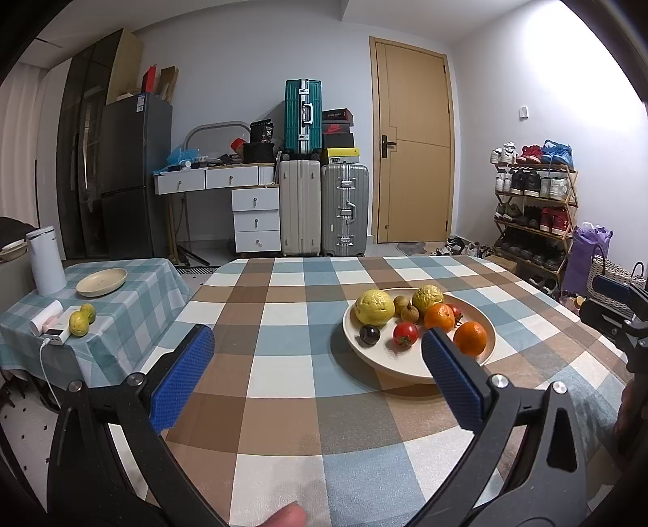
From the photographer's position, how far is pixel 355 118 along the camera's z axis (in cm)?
214.4

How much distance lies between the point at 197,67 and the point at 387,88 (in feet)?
6.438

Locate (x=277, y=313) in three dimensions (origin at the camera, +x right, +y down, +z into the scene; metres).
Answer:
(-0.060, 0.089, 0.363)

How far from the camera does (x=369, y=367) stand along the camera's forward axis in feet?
0.822

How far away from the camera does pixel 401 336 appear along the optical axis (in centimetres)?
26.3

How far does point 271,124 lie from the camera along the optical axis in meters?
1.670

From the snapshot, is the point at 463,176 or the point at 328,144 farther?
the point at 463,176

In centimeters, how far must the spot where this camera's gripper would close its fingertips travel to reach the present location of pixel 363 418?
12.8

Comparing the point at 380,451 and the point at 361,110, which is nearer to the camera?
the point at 380,451

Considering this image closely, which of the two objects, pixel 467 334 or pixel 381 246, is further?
pixel 381 246

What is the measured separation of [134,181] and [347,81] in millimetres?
2141

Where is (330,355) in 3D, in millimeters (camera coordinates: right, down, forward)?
(15, 117, 272)

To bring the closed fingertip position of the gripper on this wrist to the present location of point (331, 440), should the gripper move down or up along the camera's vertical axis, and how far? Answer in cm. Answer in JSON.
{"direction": "down", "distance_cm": 11.7}

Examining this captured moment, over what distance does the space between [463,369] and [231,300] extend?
381 mm

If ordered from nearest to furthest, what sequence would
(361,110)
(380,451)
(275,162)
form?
(380,451)
(275,162)
(361,110)

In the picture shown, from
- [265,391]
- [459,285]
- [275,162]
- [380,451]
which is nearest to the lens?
[380,451]

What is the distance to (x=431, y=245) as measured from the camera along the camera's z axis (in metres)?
2.510

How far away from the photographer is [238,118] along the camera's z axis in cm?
199.8

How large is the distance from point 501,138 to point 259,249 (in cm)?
240.6

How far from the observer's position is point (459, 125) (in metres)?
2.254

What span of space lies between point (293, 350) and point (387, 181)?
2379 millimetres

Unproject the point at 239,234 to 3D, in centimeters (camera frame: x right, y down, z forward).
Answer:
(-59.2, -14.7, 184.2)

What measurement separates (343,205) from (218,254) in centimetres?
116.3

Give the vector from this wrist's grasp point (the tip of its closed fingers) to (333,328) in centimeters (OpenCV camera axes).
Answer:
(2.2, 6.6, 19.6)

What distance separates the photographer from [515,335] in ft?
0.867

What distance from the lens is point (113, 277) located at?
0.607 metres

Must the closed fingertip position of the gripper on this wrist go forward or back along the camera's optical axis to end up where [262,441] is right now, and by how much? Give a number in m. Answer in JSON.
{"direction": "forward", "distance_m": 0.026}
